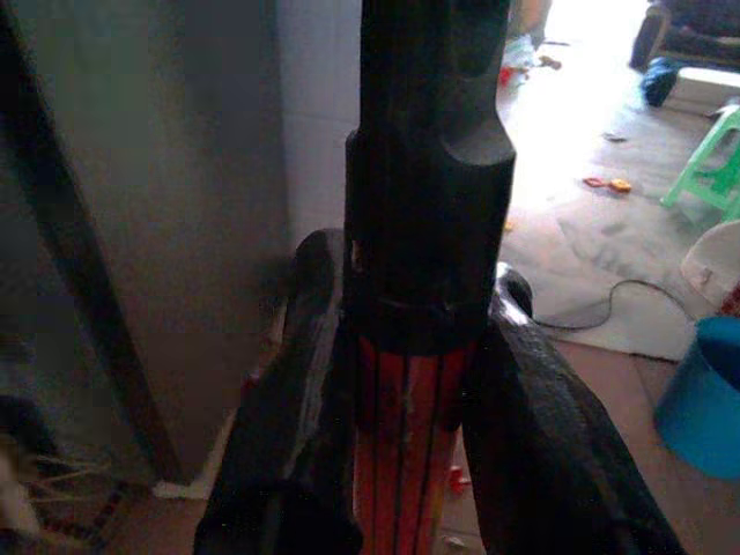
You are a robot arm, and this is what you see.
which of the spot at (169, 442) and the spot at (389, 510) does the camera see from farther away Answer: I think the spot at (169, 442).
Let me check the distance from the spot at (137, 427) to the spot at (436, 334). (in inches) Answer: Approximately 27.5 inches.
depth from camera for the spot at (436, 334)
(in inches) Answer: Around 2.7 inches.
